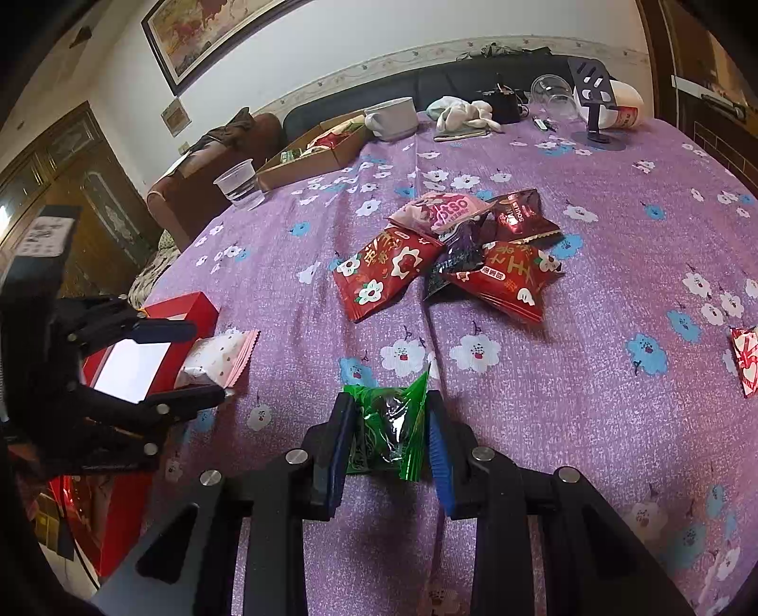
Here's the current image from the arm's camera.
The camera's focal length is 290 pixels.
- If someone viewed this photo upside down, would the red snack packet near column 514, row 272 look lower than the green snack packet near column 388, row 441 to them?
= yes
- If the picture were mirrored top-to-bottom, would the green snack packet near column 388, row 441 then sit nearer the bottom edge than the red flowered snack pack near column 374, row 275?
= no
- In a copy of this image mirrored top-to-bottom, is the red flowered snack pack to the right or left of the red snack packet near column 514, row 272?
= left
- In a mirror-image copy of this picture, where would the red snack packet near column 514, row 272 be relative to the red flowered snack pack: right or left?
= left
- Switching sharp focus from the red flowered snack pack to the red snack packet near column 514, row 272, should the focus distance move nearer or farther?
= nearer
- If a pan meant to centre the purple flowered cloth near column 625, row 390 went the right way but far too far, which edge of the view would the purple flowered cloth near column 625, row 390 drift toward, left or right?
= left
